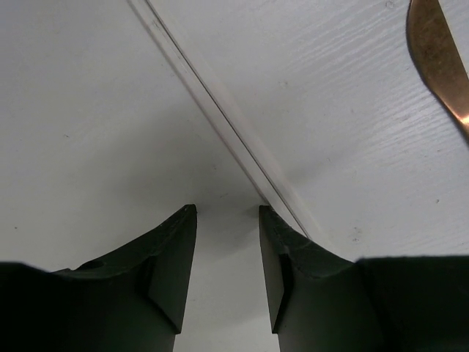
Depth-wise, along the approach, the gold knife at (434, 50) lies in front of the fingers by 0.032 metres.
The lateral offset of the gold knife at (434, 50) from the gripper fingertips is 0.086 metres to the right.
